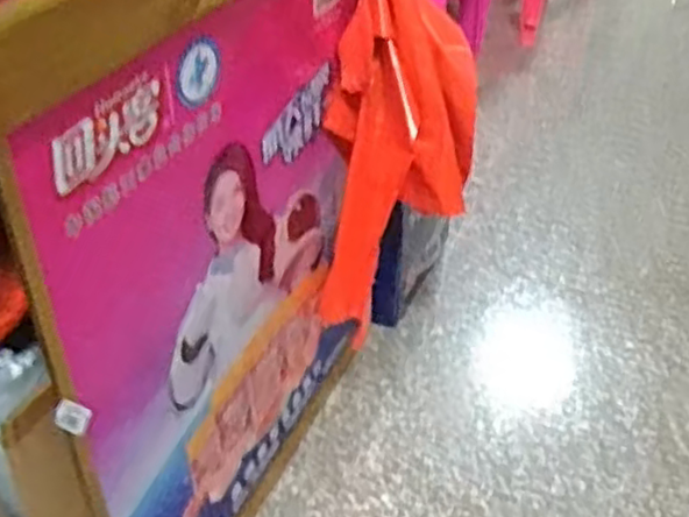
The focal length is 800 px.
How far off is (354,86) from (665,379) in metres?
0.641

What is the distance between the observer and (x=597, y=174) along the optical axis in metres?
1.581

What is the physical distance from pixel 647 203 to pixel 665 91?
49.1 cm

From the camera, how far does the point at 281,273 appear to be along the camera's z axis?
92.8 centimetres

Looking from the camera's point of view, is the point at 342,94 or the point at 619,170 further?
the point at 619,170

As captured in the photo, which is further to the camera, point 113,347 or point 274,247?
point 274,247

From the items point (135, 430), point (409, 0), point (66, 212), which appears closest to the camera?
point (66, 212)

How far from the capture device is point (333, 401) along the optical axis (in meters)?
1.150

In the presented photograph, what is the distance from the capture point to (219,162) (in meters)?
0.741

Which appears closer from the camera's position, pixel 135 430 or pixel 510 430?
pixel 135 430

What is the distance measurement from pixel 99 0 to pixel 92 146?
0.345 ft

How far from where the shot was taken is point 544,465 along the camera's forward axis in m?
1.054

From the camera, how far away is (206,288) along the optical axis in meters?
0.778

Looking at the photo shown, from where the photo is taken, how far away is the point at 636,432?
1.085 meters

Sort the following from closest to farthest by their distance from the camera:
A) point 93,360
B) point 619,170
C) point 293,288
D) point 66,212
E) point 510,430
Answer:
point 66,212 < point 93,360 < point 293,288 < point 510,430 < point 619,170

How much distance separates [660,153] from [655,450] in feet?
2.535

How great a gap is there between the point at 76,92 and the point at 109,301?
17.9 cm

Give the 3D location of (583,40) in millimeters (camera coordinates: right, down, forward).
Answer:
(672, -613, 2128)

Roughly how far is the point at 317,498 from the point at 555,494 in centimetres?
29.9

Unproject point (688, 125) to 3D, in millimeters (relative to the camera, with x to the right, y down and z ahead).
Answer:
(767, -298, 1690)

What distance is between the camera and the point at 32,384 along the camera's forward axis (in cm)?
64.9

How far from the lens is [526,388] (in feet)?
3.791

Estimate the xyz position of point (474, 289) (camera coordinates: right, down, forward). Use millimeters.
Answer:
(219, 48, 1325)
